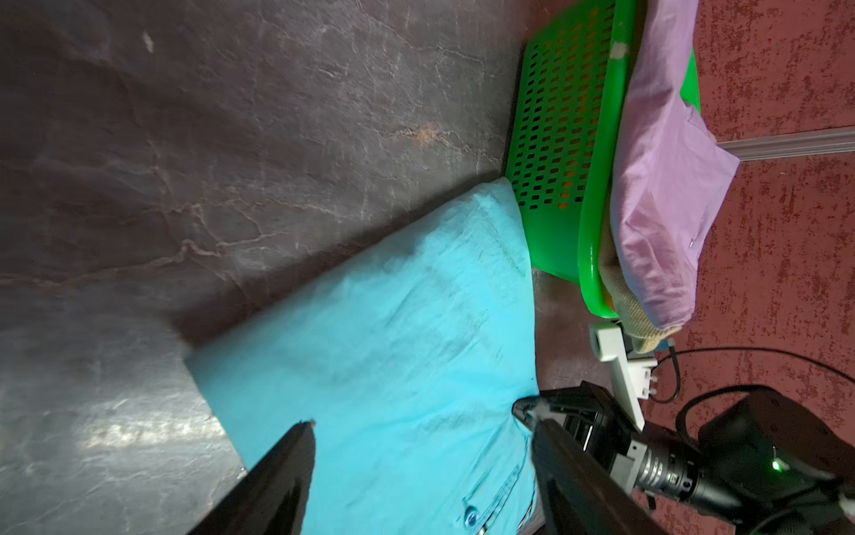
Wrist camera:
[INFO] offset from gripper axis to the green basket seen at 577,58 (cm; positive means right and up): +11.1, +11.5
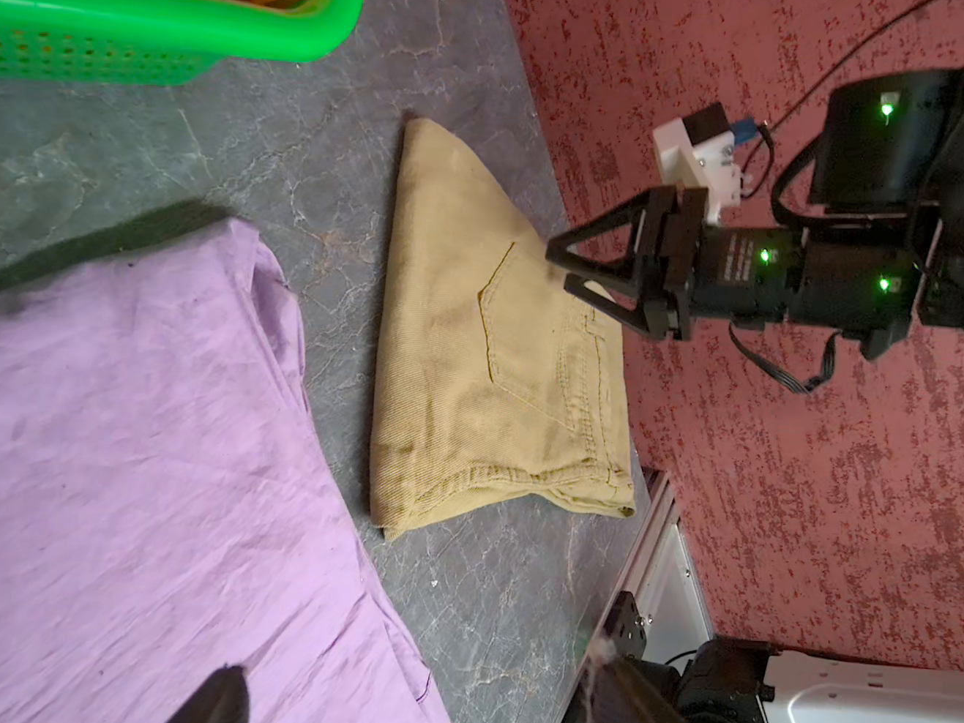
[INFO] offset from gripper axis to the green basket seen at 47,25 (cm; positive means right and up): -10.3, +11.5
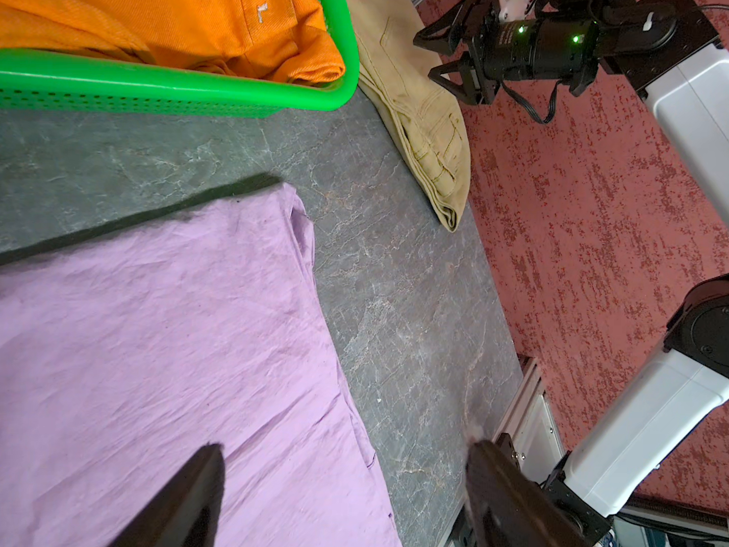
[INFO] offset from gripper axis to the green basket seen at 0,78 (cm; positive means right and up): -14.4, +8.8
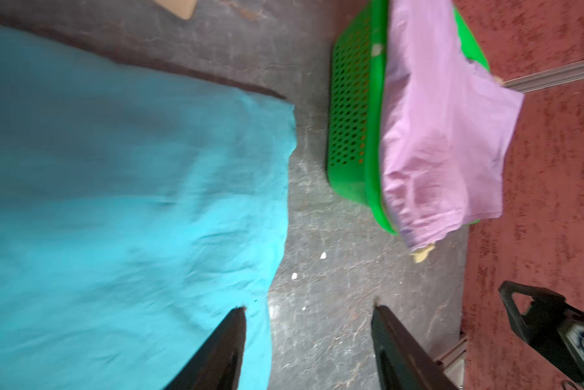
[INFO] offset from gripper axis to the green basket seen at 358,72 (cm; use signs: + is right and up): +5.0, +9.0
